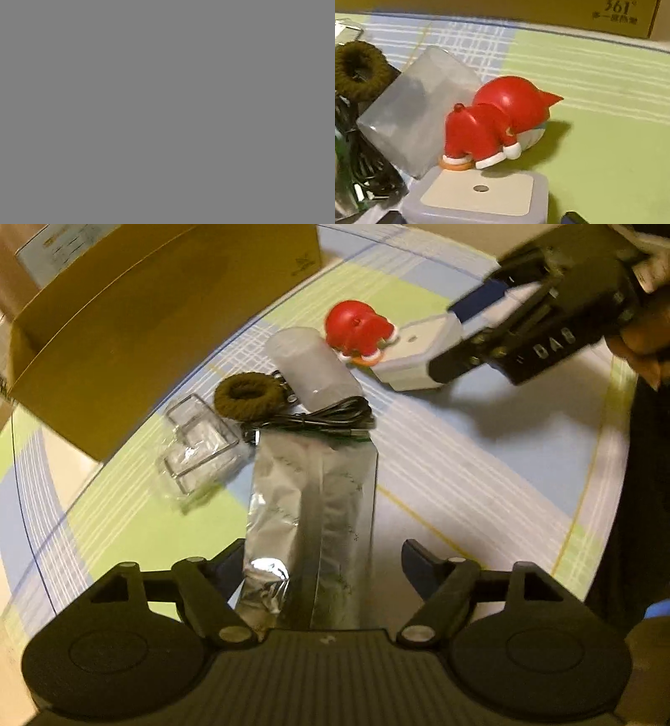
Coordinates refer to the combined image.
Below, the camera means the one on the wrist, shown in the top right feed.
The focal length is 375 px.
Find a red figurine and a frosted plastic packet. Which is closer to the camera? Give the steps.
Red figurine: at (497, 128), depth: about 19.2 cm
Frosted plastic packet: at (418, 109), depth: about 22.8 cm
Depths: 19.2 < 22.8
Answer: red figurine
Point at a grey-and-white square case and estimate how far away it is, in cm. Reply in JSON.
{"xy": [477, 213], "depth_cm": 13.7}
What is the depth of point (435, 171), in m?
0.194
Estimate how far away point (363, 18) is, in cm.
33.7
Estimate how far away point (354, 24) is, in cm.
33.3
